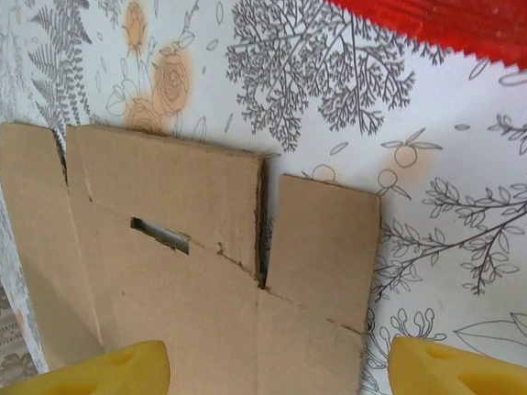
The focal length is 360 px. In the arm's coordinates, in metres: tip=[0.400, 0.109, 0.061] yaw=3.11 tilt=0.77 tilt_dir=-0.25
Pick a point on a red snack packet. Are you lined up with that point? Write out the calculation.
Red snack packet: pixel (521, 32)
Spot straight below the gripper: (365, 294)
Offset right in the picture ~ 0.037 m
Offset up in the picture ~ 0.075 m
Picture right, in the arm's axes = (cos(yaw), sin(yaw)) = (cos(3.11), sin(3.11)) = (-1.000, 0.032)
Picture up, in the arm's axes = (-sin(yaw), cos(yaw)) = (-0.032, -1.000)
Move = offset right * picture right + offset up * picture up = 0.037 * (-1.000, 0.032) + 0.075 * (-0.032, -1.000) = (-0.039, -0.074) m
New position = tip + move = (0.400, 0.109) + (-0.039, -0.074) = (0.361, 0.035) m
Length of the move = sqrt((-0.039)**2 + (-0.074)**2) = 0.084 m
Lined up (within 0.02 m)? 0.084 >= 0.02, so no
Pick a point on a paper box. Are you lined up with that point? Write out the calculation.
Paper box: pixel (265, 359)
Spot straight below the gripper: (365, 294)
Offset right in the picture ~ -0.046 m
Offset up in the picture ~ -0.049 m
Picture right, in the arm's axes = (cos(yaw), sin(yaw)) = (cos(3.11), sin(3.11)) = (-1.000, 0.032)
Picture up, in the arm's axes = (-sin(yaw), cos(yaw)) = (-0.032, -1.000)
Move = offset right * picture right + offset up * picture up = -0.046 * (-1.000, 0.032) + (-0.049) * (-0.032, -1.000) = (0.048, 0.048) m
New position = tip + move = (0.400, 0.109) + (0.048, 0.048) = (0.448, 0.157) m
Length of the move = sqrt(0.048**2 + 0.048**2) = 0.068 m
Lined up (within 0.02 m)? 0.068 >= 0.02, so no
